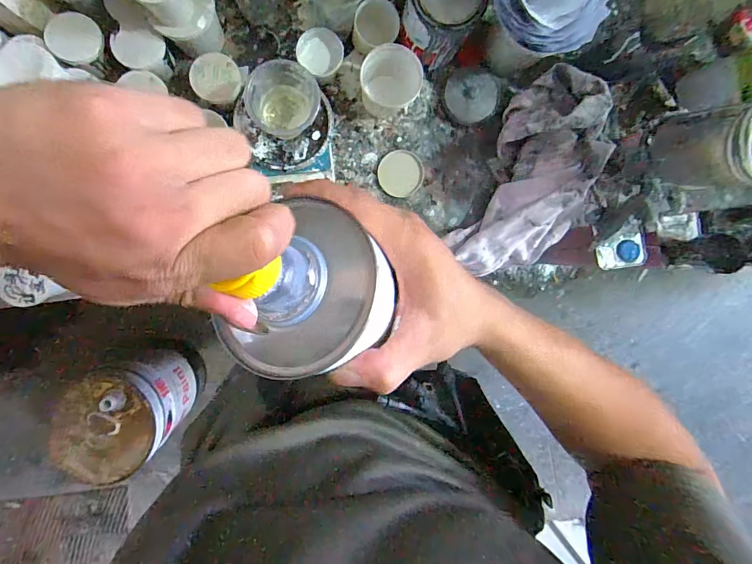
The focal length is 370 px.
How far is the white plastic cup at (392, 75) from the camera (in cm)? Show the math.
Opposite edges: (390, 43), (390, 116)
True span ~ 11.9 cm
Span in pixels = 116 - 43 = 73 px
Depth = focal length * true span / span in pixels = 370 * 11.9 / 73 = 60.3 cm
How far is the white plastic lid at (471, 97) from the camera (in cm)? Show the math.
Opposite edges: (443, 96), (500, 96)
True span ~ 9.7 cm
Span in pixels = 500 - 443 = 57 px
Depth = focal length * true span / span in pixels = 370 * 9.7 / 57 = 63.0 cm
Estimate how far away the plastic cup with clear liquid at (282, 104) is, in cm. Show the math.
Opposite edges: (282, 59), (282, 139)
True span ~ 11.7 cm
Span in pixels = 139 - 59 = 80 px
Depth = focal length * true span / span in pixels = 370 * 11.7 / 80 = 54.1 cm
